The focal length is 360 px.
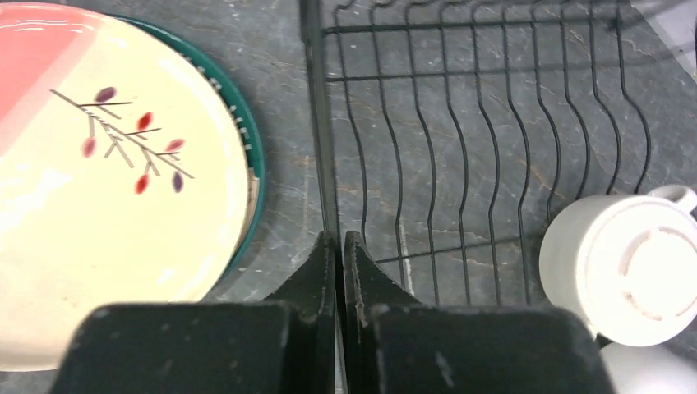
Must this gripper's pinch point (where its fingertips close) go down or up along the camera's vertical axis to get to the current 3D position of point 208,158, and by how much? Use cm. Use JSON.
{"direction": "up", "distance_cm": 4.3}

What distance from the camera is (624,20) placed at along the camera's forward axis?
320 mm

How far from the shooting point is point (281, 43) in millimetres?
264

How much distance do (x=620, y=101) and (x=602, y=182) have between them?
0.076 metres

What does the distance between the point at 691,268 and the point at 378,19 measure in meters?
0.292

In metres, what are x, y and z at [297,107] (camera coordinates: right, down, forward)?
(-0.037, -0.069, 0.268)

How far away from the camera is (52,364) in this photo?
199 millimetres

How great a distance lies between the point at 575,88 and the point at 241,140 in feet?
0.951

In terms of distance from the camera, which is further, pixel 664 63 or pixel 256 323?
pixel 664 63

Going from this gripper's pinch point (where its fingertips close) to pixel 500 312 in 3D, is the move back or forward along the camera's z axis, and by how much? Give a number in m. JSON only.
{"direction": "back", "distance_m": 0.116}

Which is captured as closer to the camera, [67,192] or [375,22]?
[67,192]

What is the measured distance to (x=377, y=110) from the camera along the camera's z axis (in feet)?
0.916

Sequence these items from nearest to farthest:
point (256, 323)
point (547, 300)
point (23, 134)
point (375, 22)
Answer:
1. point (256, 323)
2. point (23, 134)
3. point (375, 22)
4. point (547, 300)

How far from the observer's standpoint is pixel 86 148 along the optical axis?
0.214 metres

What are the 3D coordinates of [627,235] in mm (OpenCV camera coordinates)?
(196, 26, 246)

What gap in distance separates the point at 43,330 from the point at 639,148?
0.479 metres

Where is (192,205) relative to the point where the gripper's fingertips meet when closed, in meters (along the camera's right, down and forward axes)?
(-0.099, -0.012, 0.082)

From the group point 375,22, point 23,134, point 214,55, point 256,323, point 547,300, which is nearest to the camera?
point 256,323

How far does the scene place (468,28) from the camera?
292 millimetres

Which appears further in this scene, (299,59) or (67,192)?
(299,59)

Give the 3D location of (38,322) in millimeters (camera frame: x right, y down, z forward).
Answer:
(-177, 71, 202)

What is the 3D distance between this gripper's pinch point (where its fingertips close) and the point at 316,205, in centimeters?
12.5

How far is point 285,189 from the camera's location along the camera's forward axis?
0.268 metres

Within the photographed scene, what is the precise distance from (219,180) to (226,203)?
0.015 meters

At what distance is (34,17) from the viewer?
20.4 centimetres

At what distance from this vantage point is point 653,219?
24.7 cm

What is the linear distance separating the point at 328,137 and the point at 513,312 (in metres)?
0.246
